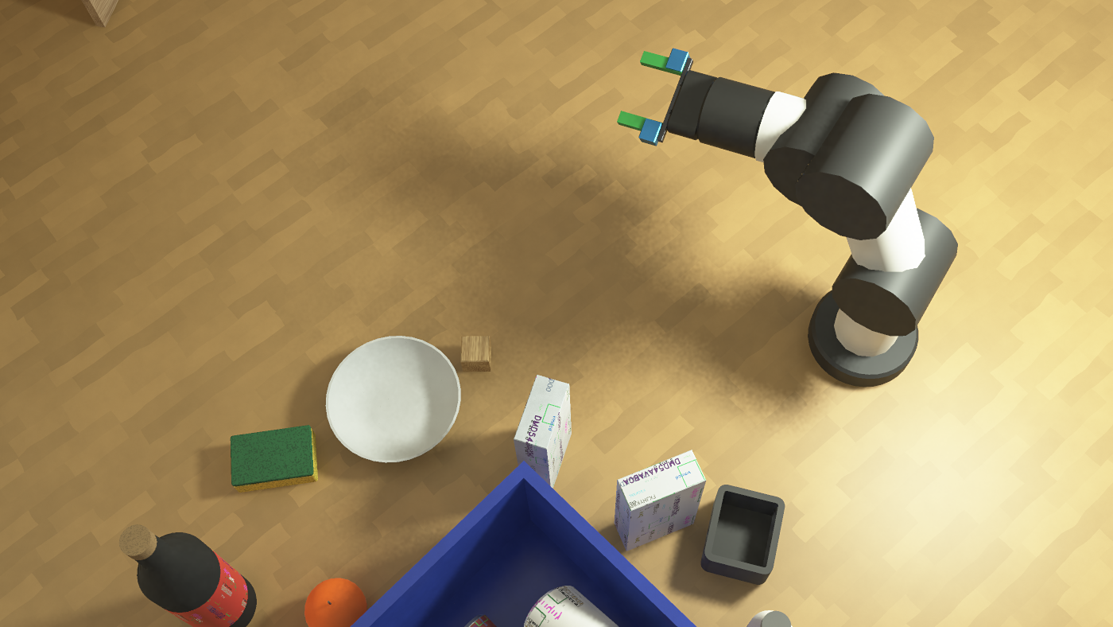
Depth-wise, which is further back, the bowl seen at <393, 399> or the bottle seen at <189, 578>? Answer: The bowl.
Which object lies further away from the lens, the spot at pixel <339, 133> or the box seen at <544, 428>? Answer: The spot at pixel <339, 133>.
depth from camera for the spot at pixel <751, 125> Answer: 1.26 metres.
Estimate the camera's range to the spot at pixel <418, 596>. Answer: 1.27 metres.
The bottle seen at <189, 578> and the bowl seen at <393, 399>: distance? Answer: 0.37 metres.
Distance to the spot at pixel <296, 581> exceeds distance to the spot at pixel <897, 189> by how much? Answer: 0.23 metres.
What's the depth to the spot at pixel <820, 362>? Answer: 1.48 metres.
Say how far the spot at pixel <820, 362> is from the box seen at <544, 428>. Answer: 0.40 metres.
